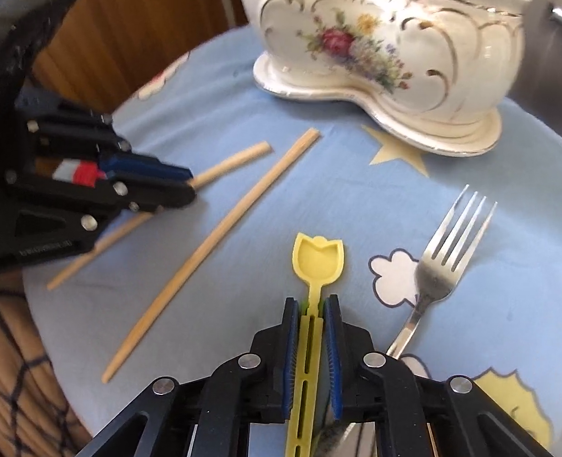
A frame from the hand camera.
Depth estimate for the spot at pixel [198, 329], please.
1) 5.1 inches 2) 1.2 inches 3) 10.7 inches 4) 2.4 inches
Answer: 1
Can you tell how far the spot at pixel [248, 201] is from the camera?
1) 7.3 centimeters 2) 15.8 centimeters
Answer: 2
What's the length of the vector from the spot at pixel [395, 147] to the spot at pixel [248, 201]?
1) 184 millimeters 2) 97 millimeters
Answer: 2
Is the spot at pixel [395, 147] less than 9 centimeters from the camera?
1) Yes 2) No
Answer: 2
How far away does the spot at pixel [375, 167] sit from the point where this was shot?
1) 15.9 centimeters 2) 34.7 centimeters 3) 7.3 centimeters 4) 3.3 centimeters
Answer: 1
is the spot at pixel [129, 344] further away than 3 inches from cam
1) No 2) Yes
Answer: 2
